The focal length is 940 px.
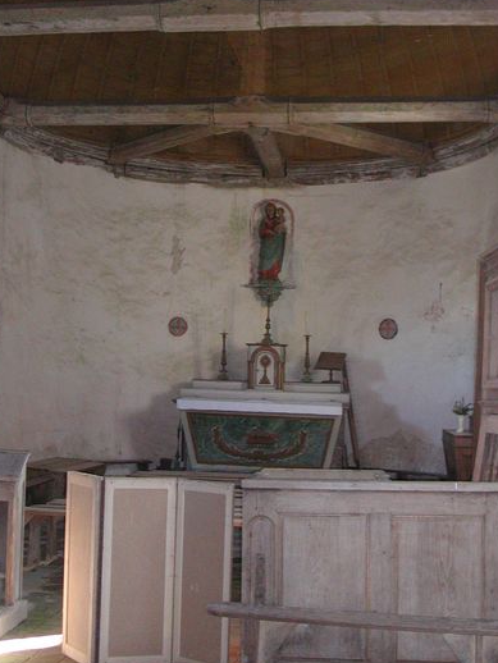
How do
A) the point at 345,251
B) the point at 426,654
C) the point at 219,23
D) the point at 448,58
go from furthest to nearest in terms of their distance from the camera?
the point at 345,251, the point at 448,58, the point at 219,23, the point at 426,654

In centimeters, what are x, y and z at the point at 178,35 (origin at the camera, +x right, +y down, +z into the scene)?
(-87, -366, 1144)

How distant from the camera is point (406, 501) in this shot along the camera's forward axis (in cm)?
573

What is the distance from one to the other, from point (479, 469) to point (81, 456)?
6509 millimetres

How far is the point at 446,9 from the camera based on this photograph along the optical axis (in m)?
7.48

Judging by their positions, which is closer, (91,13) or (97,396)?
(91,13)

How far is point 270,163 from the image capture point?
12249 millimetres

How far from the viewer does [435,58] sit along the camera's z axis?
10.9m

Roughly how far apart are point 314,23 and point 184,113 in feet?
10.1

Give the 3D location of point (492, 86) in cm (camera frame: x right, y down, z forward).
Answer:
(270, -272, 1041)

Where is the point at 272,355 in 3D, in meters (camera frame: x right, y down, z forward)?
(0.29, 0.29, 11.74)

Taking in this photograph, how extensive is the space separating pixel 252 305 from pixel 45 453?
343 cm

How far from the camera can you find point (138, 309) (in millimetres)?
12790

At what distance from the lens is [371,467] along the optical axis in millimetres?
12236

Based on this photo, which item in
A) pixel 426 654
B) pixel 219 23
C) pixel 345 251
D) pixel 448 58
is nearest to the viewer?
pixel 426 654

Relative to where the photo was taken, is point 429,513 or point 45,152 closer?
point 429,513

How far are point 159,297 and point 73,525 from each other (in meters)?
6.92

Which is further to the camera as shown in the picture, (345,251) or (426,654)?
(345,251)

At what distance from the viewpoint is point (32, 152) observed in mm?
11509

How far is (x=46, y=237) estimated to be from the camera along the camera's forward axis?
1180 cm

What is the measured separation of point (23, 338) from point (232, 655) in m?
6.10

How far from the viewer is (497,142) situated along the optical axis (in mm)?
11004

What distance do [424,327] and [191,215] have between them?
3533mm
